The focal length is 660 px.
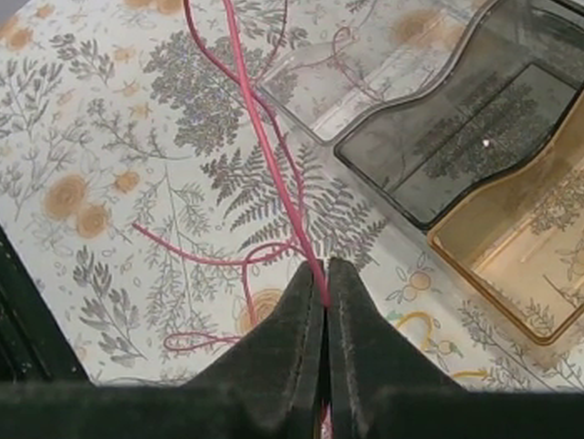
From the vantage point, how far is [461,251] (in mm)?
363

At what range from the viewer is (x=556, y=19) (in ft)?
1.261

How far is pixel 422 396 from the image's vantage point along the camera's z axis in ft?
0.112

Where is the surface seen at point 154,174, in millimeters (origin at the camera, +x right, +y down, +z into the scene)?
(-104, -35, 507)

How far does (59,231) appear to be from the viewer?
0.517 metres

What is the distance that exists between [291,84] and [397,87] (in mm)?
86

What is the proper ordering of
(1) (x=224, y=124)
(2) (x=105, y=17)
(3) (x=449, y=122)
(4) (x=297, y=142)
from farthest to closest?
(2) (x=105, y=17)
(1) (x=224, y=124)
(4) (x=297, y=142)
(3) (x=449, y=122)

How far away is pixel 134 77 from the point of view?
0.565 meters

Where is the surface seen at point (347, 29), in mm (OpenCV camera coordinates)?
(44, -148, 501)

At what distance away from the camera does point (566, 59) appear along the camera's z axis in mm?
418

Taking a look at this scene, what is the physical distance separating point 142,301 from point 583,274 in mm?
283

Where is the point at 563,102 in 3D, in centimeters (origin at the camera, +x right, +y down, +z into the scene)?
(17.4, -7.5, 40.6)

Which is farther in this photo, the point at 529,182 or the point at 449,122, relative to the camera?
the point at 449,122

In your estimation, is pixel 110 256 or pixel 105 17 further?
pixel 105 17

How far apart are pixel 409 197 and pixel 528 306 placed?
0.101 meters

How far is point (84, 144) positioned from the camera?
0.550 m

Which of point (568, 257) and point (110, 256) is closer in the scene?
point (568, 257)

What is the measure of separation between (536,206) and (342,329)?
31.3cm

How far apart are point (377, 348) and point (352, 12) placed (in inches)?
17.90

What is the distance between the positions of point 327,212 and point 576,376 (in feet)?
0.594

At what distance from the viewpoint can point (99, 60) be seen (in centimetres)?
59.4

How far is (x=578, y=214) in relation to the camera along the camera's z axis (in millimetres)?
371

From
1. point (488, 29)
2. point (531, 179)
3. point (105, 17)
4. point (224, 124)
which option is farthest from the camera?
point (105, 17)
